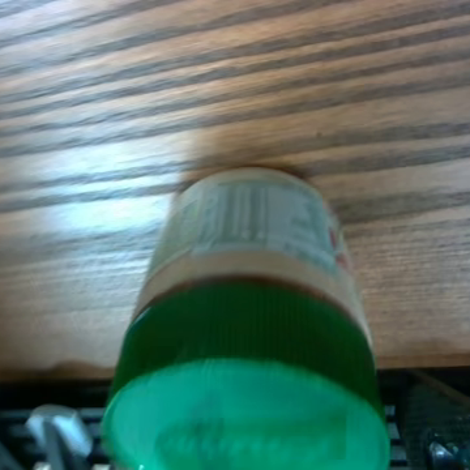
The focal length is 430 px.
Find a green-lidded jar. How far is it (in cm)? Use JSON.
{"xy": [244, 392], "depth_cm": 8.6}
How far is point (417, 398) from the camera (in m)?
0.086
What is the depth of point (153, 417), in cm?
9.3
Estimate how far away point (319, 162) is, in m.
0.142
